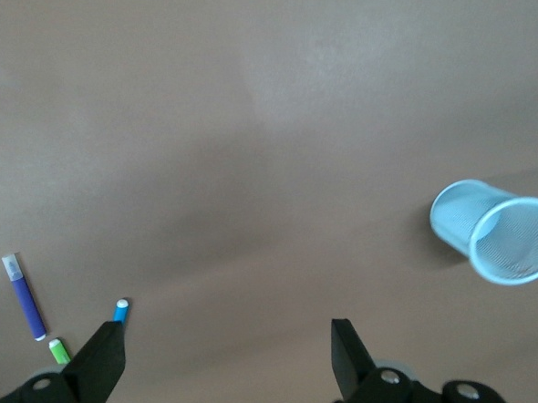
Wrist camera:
How far away is the blue cup near (501, 248) from the hand's fingertips?
Options: 59 centimetres | 37 centimetres | 94 centimetres
Answer: 37 centimetres
